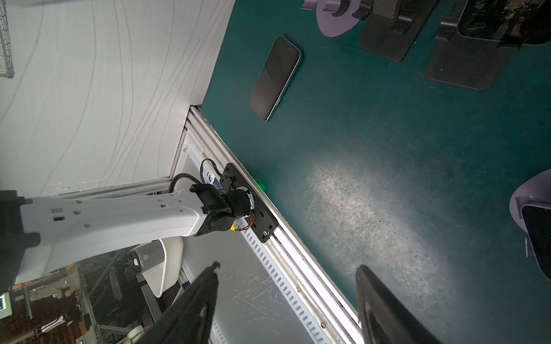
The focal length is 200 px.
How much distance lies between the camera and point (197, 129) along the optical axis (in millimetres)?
590

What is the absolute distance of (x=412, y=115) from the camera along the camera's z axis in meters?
0.261

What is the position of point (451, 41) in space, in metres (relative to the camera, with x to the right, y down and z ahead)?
(0.214, -0.149, 0.220)

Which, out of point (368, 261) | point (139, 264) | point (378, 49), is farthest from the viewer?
point (139, 264)

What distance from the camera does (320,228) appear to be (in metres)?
0.376

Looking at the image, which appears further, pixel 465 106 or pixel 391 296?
pixel 465 106

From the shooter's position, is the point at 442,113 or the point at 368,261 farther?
the point at 368,261

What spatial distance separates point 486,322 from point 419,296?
0.072 m

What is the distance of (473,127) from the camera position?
22.4cm

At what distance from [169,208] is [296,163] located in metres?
0.232

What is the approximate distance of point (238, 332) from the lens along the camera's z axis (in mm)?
585

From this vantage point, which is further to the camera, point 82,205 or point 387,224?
point 387,224

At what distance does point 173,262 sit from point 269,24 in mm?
736

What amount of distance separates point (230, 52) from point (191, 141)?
278 millimetres

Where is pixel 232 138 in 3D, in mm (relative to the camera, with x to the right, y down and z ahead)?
(-106, -80, 502)

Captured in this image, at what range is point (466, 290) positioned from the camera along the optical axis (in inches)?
9.84

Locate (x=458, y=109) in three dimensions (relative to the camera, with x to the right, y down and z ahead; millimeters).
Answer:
(230, -74, 230)

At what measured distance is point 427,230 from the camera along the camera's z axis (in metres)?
0.268

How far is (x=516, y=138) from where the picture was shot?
203 mm

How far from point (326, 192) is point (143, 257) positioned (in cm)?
67.4

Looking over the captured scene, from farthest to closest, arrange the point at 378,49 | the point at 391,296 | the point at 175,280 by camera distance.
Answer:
the point at 175,280, the point at 378,49, the point at 391,296

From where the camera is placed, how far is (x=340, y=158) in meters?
0.333

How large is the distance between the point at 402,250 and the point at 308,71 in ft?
1.044
